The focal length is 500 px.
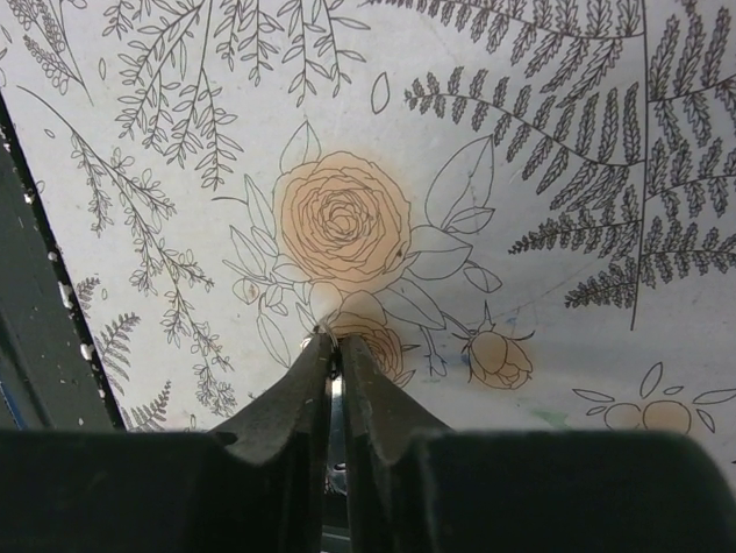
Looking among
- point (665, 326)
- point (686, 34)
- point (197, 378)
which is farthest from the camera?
point (197, 378)

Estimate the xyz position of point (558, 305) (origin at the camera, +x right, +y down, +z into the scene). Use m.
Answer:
(0.048, 0.007, 0.129)

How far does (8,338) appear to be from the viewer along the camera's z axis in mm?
209

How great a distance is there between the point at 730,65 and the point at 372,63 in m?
0.071

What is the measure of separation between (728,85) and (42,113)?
0.183m

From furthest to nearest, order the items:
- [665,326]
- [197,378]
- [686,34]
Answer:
[197,378] > [665,326] > [686,34]

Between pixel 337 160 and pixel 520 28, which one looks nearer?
pixel 520 28

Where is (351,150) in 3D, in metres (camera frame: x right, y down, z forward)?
(-0.004, -0.032, 0.129)

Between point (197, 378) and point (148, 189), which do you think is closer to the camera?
point (148, 189)

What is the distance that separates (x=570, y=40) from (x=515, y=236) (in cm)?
4.4

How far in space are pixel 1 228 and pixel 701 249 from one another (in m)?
0.224

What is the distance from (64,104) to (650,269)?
171 millimetres

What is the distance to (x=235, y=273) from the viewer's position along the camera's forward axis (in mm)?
157

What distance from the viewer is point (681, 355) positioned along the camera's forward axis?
125 millimetres

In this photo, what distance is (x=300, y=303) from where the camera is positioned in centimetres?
15.4

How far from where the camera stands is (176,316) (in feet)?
0.566

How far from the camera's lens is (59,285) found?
18.5 centimetres

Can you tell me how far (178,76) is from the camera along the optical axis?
13.5 centimetres

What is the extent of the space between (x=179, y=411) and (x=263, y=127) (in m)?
0.120

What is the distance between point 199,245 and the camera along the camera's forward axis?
6.16 inches

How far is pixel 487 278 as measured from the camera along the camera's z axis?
0.432ft

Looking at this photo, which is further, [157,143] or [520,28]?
[157,143]

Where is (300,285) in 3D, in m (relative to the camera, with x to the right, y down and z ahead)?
(-0.021, 0.003, 0.151)
